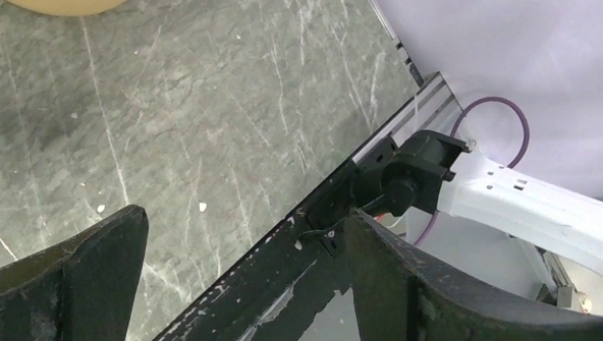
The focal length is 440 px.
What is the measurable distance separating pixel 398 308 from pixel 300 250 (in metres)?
0.451

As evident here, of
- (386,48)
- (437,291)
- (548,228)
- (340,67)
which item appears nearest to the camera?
(437,291)

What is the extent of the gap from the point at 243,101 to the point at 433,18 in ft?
1.201

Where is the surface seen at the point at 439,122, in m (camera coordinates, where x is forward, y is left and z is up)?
(0.747, -0.225, 0.079)

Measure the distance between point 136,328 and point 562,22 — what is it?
640 mm

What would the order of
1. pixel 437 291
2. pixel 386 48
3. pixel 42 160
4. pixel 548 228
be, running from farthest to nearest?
pixel 386 48 → pixel 548 228 → pixel 42 160 → pixel 437 291

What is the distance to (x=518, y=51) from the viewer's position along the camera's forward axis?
0.662m

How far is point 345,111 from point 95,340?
1.815 ft

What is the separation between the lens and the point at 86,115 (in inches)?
16.44

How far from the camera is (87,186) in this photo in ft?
1.338

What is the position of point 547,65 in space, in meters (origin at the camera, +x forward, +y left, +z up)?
(0.648, -0.346, 0.149)

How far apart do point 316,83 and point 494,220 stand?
11.03 inches

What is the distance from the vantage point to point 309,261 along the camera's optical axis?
54.1 cm

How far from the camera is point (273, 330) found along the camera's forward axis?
494 mm

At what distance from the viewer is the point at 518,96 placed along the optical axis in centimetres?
70.1

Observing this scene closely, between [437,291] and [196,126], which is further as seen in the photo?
[196,126]

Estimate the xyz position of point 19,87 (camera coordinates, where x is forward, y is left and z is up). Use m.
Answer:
(0.387, 0.264, 0.078)

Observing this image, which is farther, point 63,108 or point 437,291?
point 63,108

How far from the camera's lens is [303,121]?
1.896ft

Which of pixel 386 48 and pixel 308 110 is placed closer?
pixel 308 110

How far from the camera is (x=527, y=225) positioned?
44.9 cm

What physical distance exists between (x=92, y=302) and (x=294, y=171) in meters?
0.461

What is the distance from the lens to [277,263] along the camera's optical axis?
1.693ft
